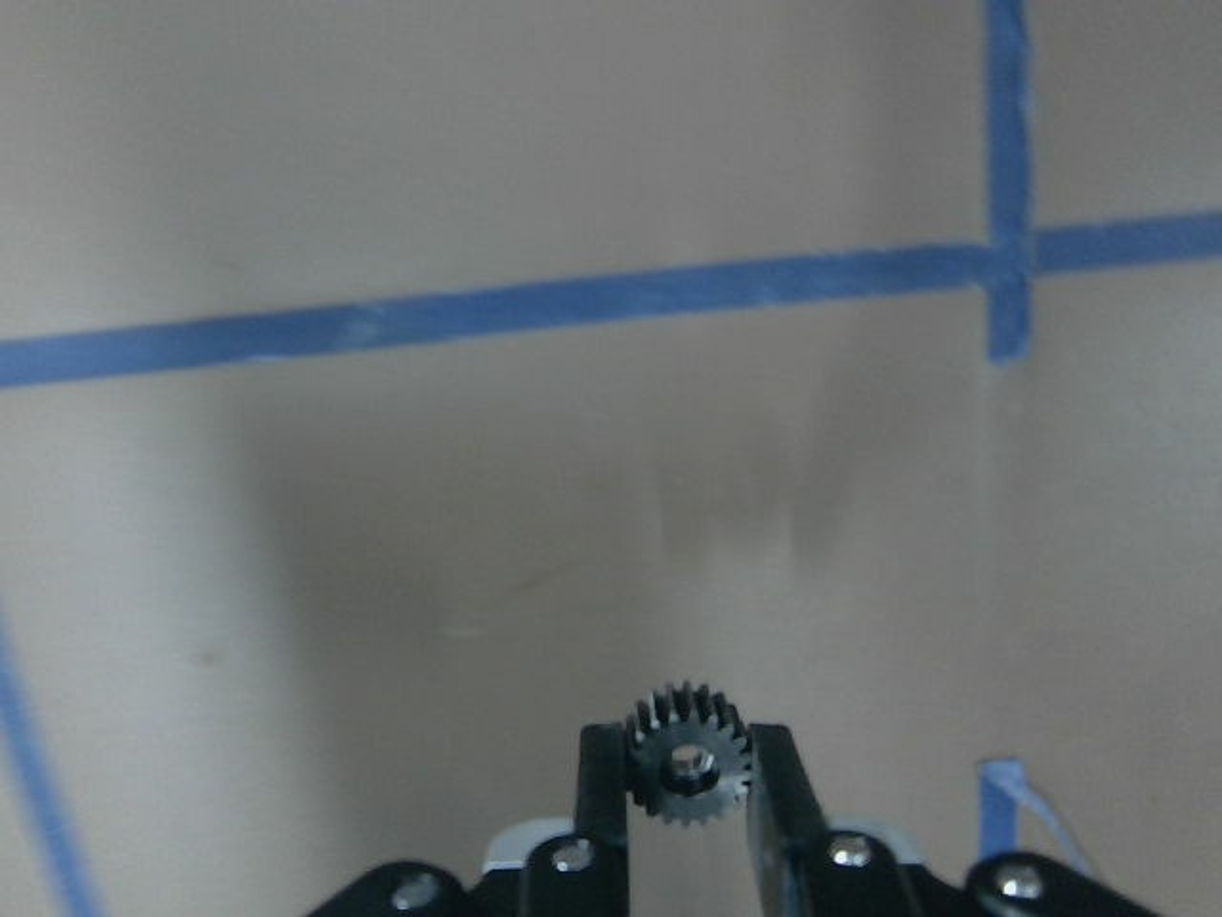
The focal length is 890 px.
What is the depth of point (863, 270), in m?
0.19
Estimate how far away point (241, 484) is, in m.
0.20
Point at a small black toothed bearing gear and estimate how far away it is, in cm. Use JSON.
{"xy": [690, 744], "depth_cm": 14.7}
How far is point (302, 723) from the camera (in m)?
0.22
